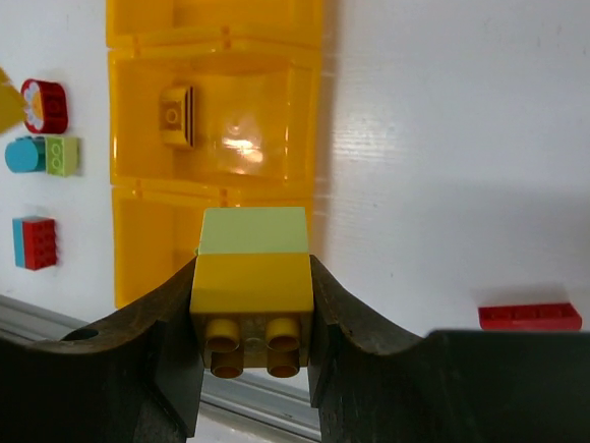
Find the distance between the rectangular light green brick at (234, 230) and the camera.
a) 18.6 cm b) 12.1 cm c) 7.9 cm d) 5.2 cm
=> b)
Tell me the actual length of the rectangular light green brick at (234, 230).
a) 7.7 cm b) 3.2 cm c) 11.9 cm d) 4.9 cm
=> b)
